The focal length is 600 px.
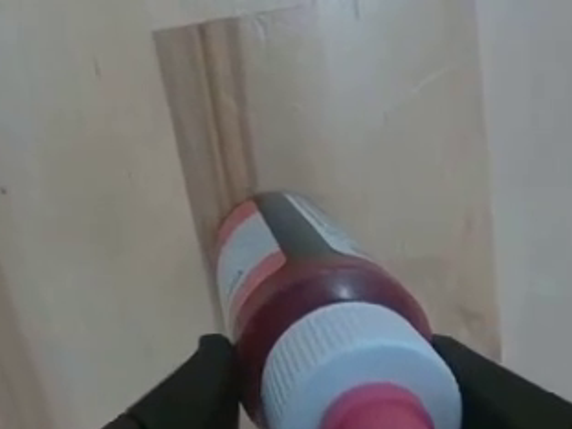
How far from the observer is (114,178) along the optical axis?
161mm

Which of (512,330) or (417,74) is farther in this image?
(512,330)

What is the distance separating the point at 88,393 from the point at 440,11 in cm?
14.7

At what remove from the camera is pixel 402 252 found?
17.7cm

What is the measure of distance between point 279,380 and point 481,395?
2.8cm

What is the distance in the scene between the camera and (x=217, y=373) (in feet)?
0.287

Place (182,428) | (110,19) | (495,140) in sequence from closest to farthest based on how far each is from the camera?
(182,428)
(110,19)
(495,140)

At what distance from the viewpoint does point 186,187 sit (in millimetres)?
164

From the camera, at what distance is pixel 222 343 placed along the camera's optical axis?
0.101 m

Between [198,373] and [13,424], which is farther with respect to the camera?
[13,424]

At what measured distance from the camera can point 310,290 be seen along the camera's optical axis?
8.9 cm

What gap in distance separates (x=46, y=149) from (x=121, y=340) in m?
0.057

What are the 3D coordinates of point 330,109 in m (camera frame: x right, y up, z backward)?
(0.012, 0.029, -0.166)

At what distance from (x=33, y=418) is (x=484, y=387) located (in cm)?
14.1

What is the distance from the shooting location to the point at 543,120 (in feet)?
0.577

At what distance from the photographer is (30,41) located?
152 mm

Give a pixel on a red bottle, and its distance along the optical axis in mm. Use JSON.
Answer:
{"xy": [319, 316], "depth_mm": 84}

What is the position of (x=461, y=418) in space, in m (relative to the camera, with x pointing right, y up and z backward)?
(0.025, -0.029, -0.084)

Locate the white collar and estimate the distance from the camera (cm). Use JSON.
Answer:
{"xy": [338, 354], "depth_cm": 7.5}
